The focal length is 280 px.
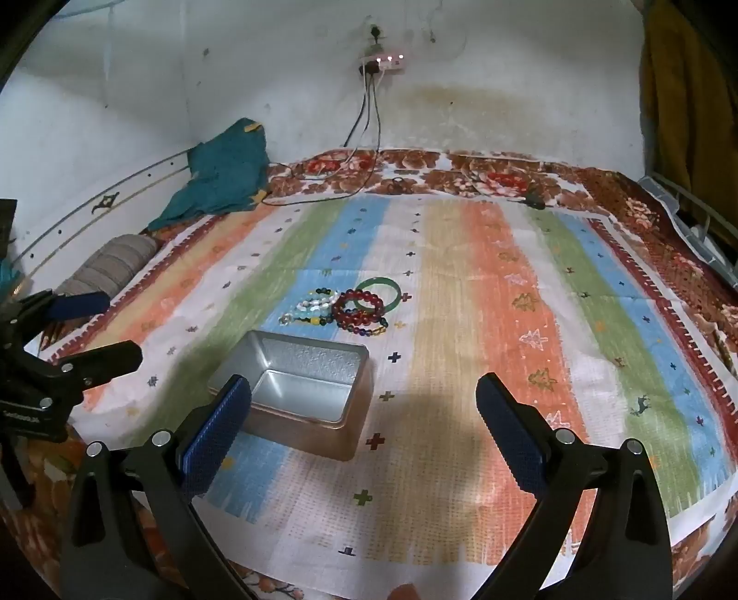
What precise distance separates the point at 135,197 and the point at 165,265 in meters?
0.56

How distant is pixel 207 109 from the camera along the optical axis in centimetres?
97.1

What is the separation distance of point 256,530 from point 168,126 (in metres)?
1.50

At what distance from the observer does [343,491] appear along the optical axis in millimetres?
204

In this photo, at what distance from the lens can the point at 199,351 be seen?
14.03 inches

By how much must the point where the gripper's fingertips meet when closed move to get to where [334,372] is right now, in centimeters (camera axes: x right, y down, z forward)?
(-3.8, 4.0, 16.9)

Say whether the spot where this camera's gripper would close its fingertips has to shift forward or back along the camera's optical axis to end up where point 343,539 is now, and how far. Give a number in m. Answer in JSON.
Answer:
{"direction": "forward", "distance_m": 0.038}

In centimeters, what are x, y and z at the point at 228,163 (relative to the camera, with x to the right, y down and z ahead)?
(-56.3, -55.6, 94.2)

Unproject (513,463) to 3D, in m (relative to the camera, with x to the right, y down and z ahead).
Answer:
(0.047, 0.052, 0.072)

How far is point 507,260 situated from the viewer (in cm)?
47.8

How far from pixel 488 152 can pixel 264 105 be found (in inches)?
37.35

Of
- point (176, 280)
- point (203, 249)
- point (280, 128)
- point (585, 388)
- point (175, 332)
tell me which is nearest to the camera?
point (585, 388)

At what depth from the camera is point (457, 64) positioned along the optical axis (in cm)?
71.3

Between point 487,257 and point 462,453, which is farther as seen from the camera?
point 487,257

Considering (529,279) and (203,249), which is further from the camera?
(203,249)

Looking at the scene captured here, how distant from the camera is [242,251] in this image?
23.50 inches

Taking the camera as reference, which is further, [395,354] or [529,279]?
[529,279]

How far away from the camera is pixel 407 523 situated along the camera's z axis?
177 millimetres

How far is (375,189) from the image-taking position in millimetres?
840

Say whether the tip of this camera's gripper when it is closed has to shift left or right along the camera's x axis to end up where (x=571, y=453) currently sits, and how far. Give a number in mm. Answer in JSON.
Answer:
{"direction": "right", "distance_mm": 54}

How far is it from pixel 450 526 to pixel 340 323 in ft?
0.95

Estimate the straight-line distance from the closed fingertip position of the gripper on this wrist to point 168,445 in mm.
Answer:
92

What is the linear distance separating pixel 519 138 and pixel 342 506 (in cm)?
117.1

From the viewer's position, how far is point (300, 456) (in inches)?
9.34

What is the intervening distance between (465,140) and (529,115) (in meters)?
0.29

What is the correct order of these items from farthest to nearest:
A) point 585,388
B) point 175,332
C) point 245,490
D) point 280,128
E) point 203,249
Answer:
point 280,128 > point 203,249 > point 175,332 > point 585,388 > point 245,490

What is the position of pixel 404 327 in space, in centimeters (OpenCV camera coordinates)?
(4.7, 3.5, 37.4)
